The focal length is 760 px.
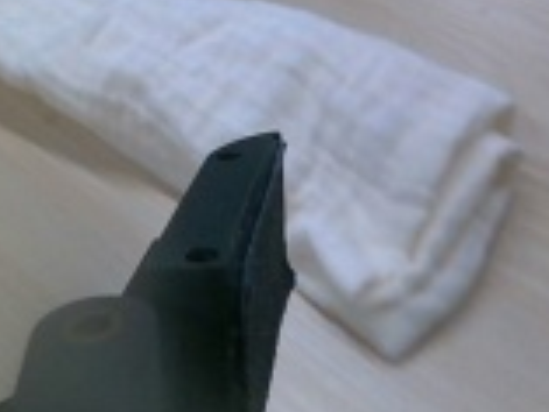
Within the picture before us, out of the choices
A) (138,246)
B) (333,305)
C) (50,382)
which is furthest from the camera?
(138,246)

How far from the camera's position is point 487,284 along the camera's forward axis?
19.6cm

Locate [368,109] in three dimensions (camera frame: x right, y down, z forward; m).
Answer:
(0.028, -0.028, 0.217)

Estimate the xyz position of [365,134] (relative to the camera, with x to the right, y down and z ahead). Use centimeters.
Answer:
(2.6, -2.1, 21.5)

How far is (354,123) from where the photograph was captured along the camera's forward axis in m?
0.217

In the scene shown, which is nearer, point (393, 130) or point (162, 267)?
point (162, 267)

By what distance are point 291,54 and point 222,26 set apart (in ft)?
0.103

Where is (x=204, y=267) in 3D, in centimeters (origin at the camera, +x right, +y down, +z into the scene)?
(-0.6, 0.6, 7.4)

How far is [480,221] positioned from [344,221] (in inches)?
1.48

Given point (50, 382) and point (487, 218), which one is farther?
point (487, 218)

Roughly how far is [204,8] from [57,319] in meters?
0.207

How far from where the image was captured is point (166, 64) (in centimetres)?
25.0

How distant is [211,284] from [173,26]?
7.93 inches

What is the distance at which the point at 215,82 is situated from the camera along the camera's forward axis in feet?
0.791

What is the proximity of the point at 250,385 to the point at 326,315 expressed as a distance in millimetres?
124

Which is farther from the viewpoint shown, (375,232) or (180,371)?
(375,232)

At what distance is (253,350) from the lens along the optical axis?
0.080 meters

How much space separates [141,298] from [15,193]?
0.653ft

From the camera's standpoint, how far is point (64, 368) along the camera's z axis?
0.067 m

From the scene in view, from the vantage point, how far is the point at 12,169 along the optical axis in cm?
27.0

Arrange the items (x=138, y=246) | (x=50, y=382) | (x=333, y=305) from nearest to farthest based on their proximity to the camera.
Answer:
(x=50, y=382)
(x=333, y=305)
(x=138, y=246)

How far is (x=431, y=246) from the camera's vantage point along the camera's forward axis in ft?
0.668

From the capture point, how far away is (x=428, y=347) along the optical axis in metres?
0.190
